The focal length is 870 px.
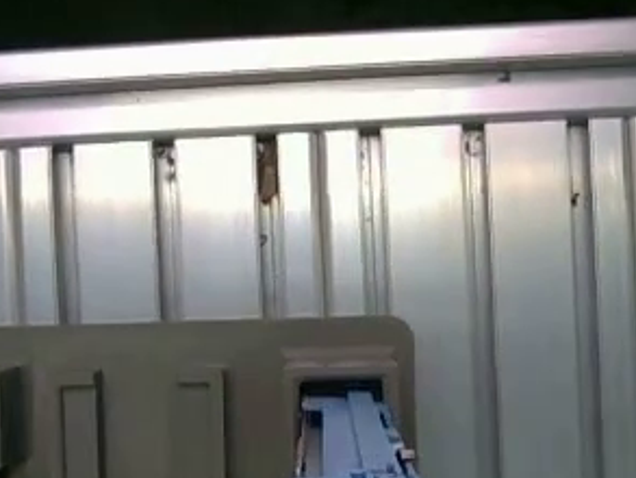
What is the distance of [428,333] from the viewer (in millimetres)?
333

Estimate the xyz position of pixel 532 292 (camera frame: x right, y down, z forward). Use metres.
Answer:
(0.083, 0.021, 0.334)

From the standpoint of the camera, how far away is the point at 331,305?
0.334 meters

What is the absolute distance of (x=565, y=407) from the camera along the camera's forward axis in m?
0.331

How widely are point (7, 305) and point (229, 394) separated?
0.312 feet

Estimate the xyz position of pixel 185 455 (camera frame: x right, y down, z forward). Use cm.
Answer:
(-4.9, 8.0, 31.6)

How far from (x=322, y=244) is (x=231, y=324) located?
0.048 meters

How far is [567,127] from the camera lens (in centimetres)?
34.1

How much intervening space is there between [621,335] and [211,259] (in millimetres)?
161

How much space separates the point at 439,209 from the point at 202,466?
13.2 cm

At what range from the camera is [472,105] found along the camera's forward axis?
33.5 centimetres

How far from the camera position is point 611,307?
333 millimetres

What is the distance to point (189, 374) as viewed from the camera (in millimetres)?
316

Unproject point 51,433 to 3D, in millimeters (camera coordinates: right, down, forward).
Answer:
(-99, 72, 316)

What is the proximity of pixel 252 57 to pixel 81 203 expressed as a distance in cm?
8.8

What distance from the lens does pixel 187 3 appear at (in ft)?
3.828

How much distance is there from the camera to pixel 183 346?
12.76 inches

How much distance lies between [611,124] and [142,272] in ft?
0.624
